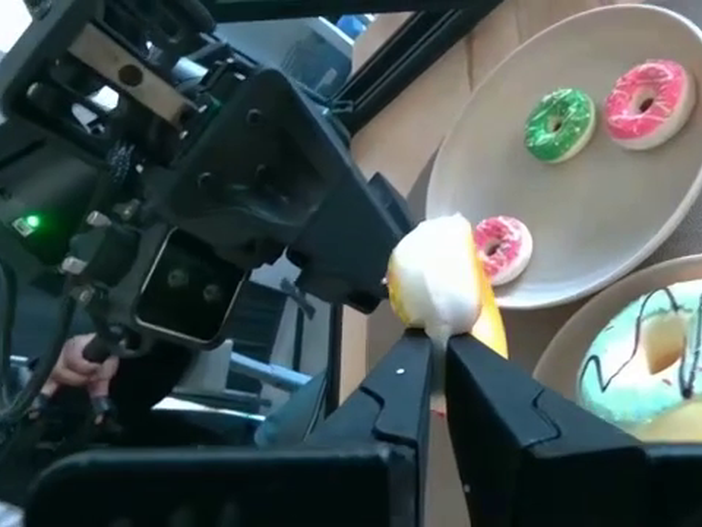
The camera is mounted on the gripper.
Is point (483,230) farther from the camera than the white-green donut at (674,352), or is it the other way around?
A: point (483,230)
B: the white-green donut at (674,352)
A
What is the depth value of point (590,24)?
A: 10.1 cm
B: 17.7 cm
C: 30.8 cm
C
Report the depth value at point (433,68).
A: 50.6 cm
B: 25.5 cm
A
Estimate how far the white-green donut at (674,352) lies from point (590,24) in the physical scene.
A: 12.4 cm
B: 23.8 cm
B
